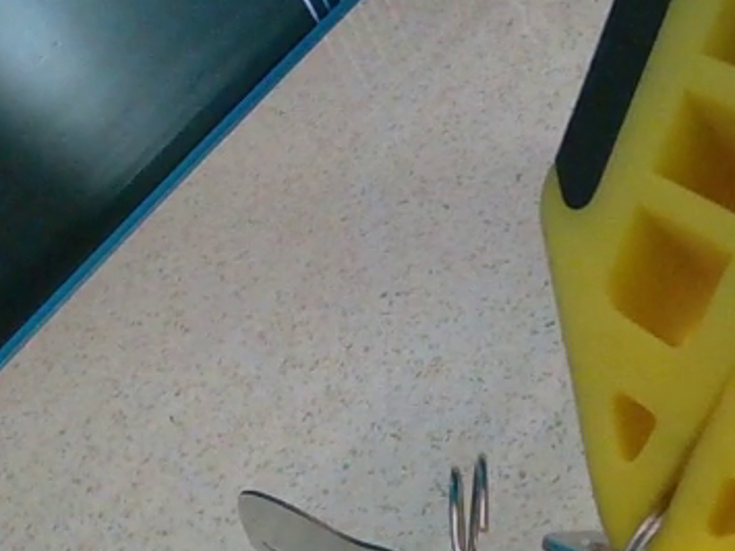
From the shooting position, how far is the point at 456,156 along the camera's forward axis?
1.712 ft

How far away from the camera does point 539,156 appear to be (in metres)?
0.487

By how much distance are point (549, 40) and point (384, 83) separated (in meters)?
0.130

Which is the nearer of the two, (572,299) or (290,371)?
(572,299)

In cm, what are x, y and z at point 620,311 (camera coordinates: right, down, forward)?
(2.4, 0.3, 7.3)

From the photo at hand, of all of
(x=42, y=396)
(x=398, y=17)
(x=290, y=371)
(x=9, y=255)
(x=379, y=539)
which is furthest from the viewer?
(x=398, y=17)

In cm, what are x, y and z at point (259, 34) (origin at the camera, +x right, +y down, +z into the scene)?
(-9.2, -21.1, 73.0)

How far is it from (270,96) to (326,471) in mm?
385

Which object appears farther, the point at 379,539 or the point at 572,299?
the point at 379,539

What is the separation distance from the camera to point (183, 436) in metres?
0.454

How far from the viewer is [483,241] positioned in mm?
457

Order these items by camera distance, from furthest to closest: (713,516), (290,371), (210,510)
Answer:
1. (290,371)
2. (210,510)
3. (713,516)

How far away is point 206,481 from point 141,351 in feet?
0.429

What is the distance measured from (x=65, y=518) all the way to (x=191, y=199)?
0.856 ft

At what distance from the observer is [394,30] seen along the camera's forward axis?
67.7 cm

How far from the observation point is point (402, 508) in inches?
14.14

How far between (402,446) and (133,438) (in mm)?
174

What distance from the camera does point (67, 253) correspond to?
64.5 centimetres

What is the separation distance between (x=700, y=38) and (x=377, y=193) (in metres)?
0.464

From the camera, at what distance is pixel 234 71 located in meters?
0.720

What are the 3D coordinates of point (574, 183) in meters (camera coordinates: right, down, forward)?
(0.020, -0.009, 0.076)

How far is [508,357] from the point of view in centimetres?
39.2
